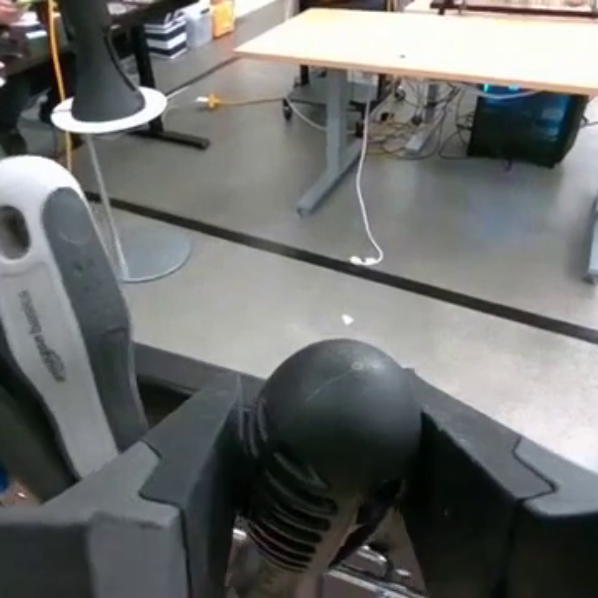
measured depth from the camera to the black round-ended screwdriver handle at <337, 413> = 8 centimeters
